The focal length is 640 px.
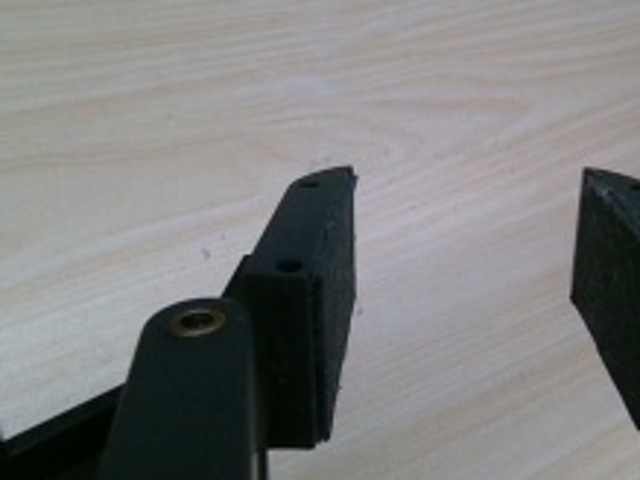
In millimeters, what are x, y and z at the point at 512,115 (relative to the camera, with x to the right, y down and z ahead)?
(84, -54, 267)

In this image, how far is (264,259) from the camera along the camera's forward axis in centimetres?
8.5

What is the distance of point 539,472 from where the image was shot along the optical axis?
7.26 inches

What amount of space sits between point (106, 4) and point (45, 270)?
125 millimetres

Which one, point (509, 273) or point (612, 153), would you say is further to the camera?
point (612, 153)

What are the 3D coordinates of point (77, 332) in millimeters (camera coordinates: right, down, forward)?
(-68, 26, 197)

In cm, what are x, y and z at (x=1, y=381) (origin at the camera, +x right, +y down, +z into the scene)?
(-8.4, 3.8, 18.7)

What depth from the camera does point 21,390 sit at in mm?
187

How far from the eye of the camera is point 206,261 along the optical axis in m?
0.213

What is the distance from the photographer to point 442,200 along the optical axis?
0.237 m

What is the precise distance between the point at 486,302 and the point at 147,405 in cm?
16.7

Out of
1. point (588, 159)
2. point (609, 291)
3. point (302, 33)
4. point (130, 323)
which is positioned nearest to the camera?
point (609, 291)

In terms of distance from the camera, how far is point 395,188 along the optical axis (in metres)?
0.238

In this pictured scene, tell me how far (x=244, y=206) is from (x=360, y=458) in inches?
3.67

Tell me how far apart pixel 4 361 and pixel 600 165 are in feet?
0.738

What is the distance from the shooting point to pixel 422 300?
21.3 centimetres

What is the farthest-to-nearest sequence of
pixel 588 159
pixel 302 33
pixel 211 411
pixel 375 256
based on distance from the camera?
1. pixel 302 33
2. pixel 588 159
3. pixel 375 256
4. pixel 211 411

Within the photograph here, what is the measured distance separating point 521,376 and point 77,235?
14.9cm

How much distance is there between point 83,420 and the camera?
75 mm

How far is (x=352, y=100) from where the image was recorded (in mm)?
260

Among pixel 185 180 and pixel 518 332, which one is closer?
pixel 518 332

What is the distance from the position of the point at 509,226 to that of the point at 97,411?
18.6cm

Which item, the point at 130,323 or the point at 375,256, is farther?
the point at 375,256
